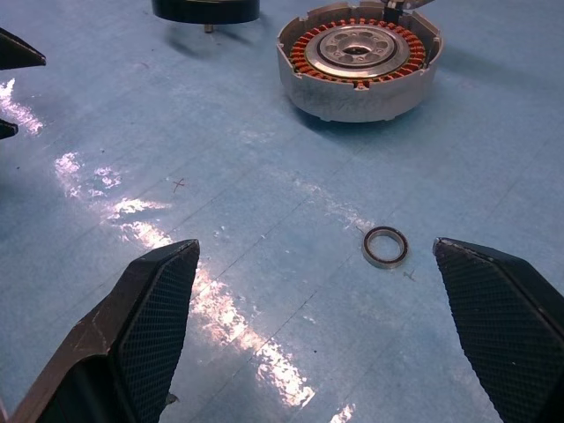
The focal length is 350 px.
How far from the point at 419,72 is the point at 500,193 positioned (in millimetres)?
77

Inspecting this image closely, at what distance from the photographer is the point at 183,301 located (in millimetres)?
88

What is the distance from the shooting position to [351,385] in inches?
5.46

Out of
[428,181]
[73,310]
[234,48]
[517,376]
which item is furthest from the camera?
[234,48]

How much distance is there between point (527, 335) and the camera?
65 mm

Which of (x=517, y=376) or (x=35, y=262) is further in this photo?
(x=35, y=262)

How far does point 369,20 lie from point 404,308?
0.20 m

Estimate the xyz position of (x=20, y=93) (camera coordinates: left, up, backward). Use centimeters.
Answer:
(19.7, 9.1, -26.5)

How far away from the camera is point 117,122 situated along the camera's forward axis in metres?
0.24

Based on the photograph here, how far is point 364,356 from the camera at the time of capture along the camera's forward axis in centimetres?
14.4

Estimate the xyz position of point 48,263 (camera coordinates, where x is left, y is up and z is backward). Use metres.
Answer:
(0.116, -0.027, -0.176)

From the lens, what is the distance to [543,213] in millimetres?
172

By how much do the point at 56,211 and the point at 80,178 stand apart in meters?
0.03

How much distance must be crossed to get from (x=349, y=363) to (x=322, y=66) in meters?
0.16

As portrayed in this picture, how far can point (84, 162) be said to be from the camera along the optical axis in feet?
0.72

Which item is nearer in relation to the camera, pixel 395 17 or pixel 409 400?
pixel 409 400

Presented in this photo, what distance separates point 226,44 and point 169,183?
146 millimetres

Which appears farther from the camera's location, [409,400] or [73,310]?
[73,310]

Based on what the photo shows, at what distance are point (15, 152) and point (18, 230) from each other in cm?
7.0

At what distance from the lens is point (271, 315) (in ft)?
0.51

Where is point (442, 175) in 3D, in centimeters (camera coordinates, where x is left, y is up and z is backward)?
(-9.1, 2.0, -19.0)

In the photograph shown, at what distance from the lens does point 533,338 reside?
2.50 inches

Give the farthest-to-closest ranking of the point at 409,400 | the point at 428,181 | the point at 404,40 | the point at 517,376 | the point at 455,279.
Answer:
the point at 404,40 > the point at 428,181 > the point at 409,400 > the point at 455,279 > the point at 517,376
